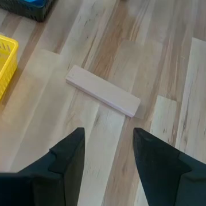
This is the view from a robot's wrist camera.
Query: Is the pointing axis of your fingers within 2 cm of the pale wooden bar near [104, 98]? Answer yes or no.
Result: No
